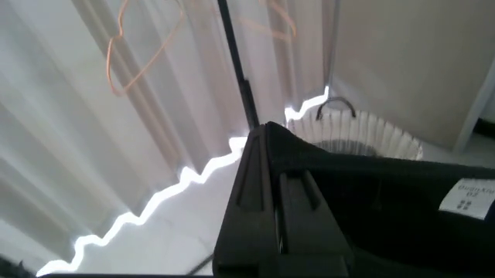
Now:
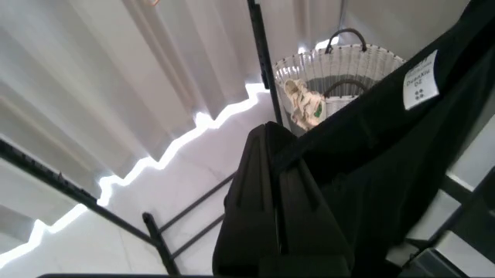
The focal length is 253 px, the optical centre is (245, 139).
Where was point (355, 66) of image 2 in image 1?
[346, 132]
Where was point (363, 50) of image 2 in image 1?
[353, 117]
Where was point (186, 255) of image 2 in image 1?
out of view
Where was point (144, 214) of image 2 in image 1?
out of view
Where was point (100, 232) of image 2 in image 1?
out of view
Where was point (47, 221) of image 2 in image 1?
out of view
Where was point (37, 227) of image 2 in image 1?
out of view
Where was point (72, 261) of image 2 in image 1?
out of view
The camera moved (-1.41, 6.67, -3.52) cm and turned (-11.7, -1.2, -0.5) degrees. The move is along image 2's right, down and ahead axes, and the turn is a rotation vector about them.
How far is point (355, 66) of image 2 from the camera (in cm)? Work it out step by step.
In image 1: (346, 132)
Lens distortion: small
Corrected for the turn = (346, 132) rotated by (11.7, 1.2, 0.5) degrees = (355, 80)
Parallax in y = 80 - 66 = 14 px
Pixels from centre = 80 - 139 = -59 px
Depth = (focal length * move down - pixels from centre * move ahead) / parallax = (253 * 6.67 - (-59) * (-3.52)) / 14 = (1687.51 - 207.68) / 14 = 1479.83 / 14 = 105.7 cm
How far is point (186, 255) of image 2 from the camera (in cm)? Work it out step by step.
In image 1: out of view, so can't triangulate
Estimated depth ≈ 106.3 cm
